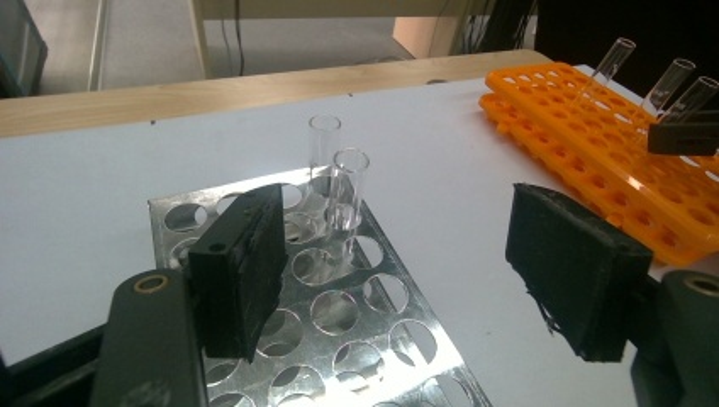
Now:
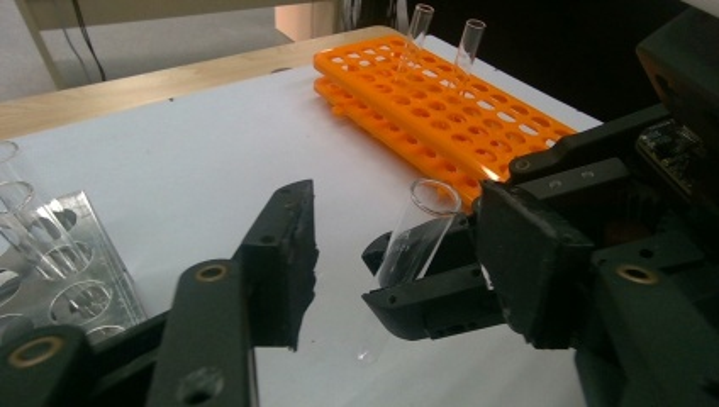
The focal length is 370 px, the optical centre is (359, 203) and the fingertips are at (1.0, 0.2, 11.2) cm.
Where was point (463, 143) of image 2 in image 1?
[642, 178]
